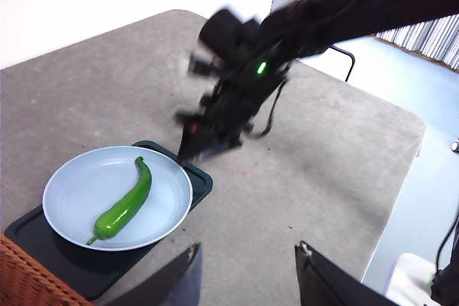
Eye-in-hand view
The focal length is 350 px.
Which way is the pepper from the gripper, left or right? -> I'd say left.
Which side of the fingers is the black tray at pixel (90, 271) on, and how far over, in inches? Round it. -> Looks like 8 inches left.
4 inches forward along the gripper axis — would that still leave it short of the black tray? -> Yes.
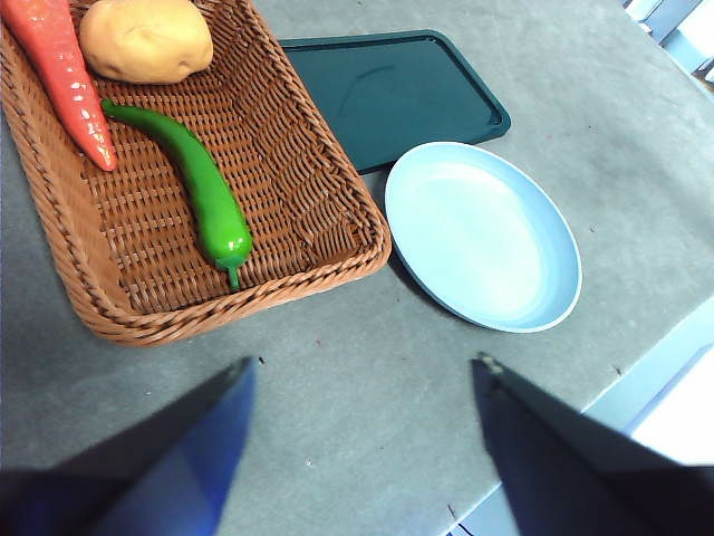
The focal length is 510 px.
Which way is the plate at pixel (482, 237) from the gripper, left or right? -> I'd say right.
Which side of the fingers is the pepper at pixel (227, 240) on, and how far over, in inches? Round it. -> Looks like 3 inches left.
5.3 inches forward along the gripper axis — would that still leave it short of the pepper at pixel (227, 240)? -> Yes.
